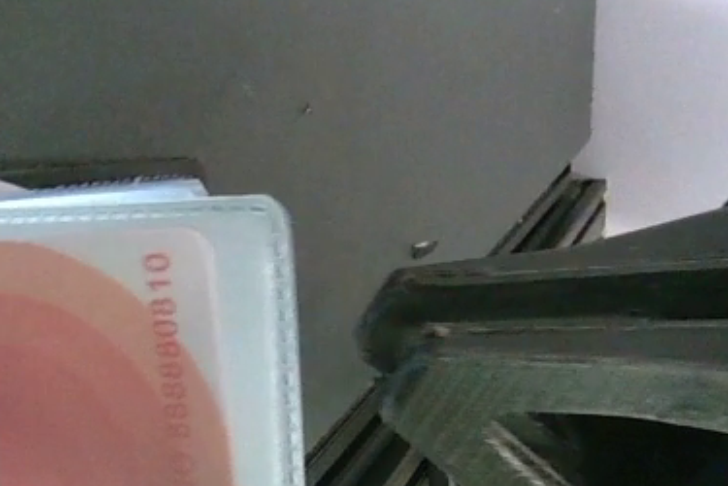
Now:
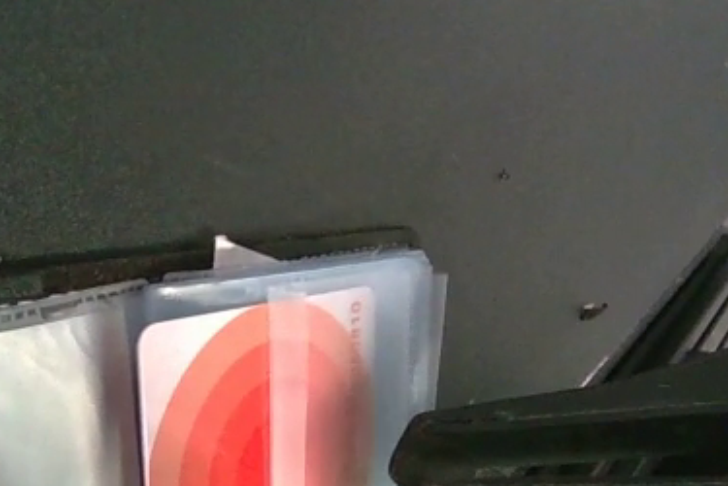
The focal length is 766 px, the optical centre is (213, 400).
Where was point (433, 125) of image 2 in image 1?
[217, 53]
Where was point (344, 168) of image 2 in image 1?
[107, 94]
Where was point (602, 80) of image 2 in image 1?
[418, 18]
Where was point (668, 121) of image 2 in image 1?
[497, 63]
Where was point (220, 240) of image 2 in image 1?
out of view
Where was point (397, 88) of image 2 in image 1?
[166, 12]
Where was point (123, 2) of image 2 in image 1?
out of view
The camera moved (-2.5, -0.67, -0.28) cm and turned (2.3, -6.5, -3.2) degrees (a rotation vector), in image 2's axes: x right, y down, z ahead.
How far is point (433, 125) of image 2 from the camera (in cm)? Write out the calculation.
Same point in image 1: (217, 53)
Lens distortion: small
Corrected for the turn = (217, 53) rotated by (-2.3, 6.5, 3.2) degrees = (322, 90)
Disparity in x = 322 - 433 = -111 px
Pixels from centre = 322 - 213 = 109 px
Depth = (focal length * move right - pixels from centre * move ahead) / disparity = (766 * (-2.5) - 109 * (-0.28)) / (-111) = (-1915 - (-30.52)) / (-111) = -1884.48 / (-111) = 17.0 cm
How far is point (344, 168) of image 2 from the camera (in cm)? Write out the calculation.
Same point in image 1: (107, 94)
Lens distortion: small
Corrected for the turn = (107, 94) rotated by (-2.3, 6.5, 3.2) degrees = (211, 128)
Disparity in x = 211 - 344 = -133 px
Pixels from centre = 211 - 213 = -2 px
Depth = (focal length * move right - pixels from centre * move ahead) / disparity = (766 * (-2.5) - (-2) * (-0.28)) / (-133) = (-1915 - 0.56) / (-133) = -1915.56 / (-133) = 14.4 cm
